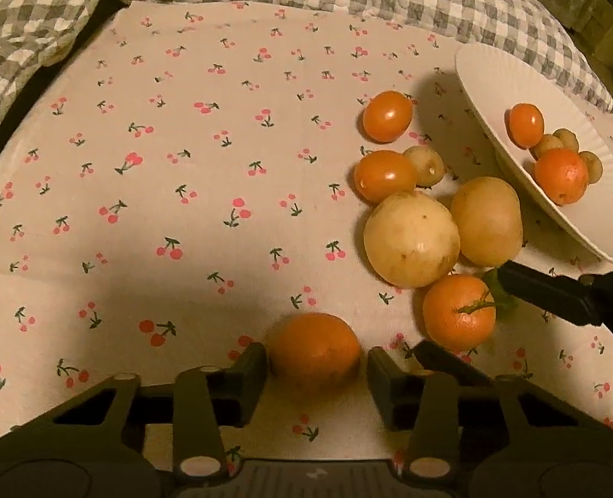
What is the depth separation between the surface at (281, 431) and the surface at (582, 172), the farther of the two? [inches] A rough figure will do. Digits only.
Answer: 3
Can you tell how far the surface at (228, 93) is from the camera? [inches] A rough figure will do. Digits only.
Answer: 10
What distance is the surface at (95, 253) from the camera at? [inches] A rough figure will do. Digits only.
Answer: 7
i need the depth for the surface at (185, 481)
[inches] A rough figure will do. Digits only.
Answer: 2
